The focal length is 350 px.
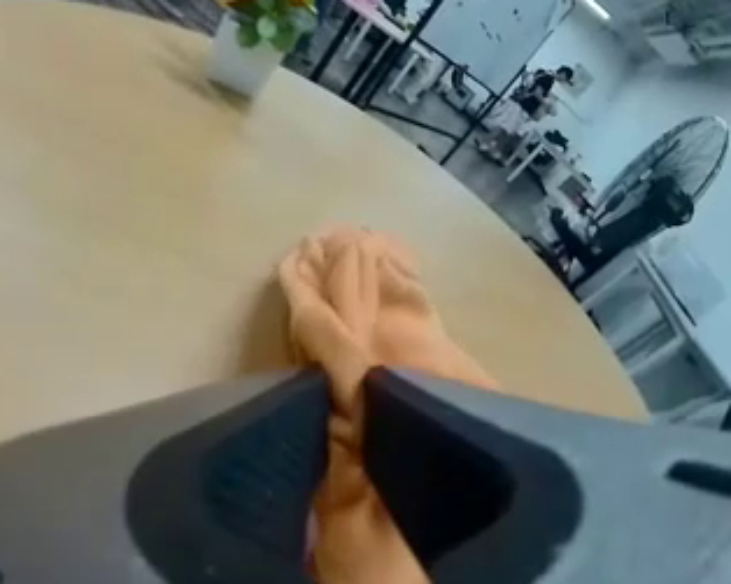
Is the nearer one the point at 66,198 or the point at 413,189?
the point at 66,198

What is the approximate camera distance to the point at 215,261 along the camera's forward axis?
0.19m

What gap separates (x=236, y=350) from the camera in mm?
176

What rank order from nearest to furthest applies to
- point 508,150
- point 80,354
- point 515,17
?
point 80,354
point 515,17
point 508,150

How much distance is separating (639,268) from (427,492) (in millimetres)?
2559

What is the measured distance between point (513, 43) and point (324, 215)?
2.25 meters

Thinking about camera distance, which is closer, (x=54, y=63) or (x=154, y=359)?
(x=154, y=359)

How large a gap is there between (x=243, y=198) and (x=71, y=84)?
0.527 ft

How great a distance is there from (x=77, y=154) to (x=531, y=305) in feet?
1.52

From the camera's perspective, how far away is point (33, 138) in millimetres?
144

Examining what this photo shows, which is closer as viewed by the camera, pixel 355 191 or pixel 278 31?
pixel 278 31

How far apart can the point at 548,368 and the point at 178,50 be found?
51.3 centimetres

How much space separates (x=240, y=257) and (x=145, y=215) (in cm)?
6.2

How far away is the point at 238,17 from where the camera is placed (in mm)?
211

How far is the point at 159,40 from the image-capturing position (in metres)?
0.27

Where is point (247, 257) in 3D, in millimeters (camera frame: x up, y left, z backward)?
(20, 73, -211)

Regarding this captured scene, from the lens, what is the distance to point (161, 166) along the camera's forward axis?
201 millimetres

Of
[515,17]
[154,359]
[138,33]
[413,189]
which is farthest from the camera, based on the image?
[515,17]

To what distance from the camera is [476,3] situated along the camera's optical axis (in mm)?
1321

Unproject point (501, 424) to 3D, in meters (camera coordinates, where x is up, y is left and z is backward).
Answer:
(-0.030, -0.029, -0.077)

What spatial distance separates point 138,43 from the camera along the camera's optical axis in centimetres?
24.3

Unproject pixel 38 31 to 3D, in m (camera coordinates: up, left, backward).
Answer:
(0.199, 0.279, -0.168)

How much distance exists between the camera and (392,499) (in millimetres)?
104
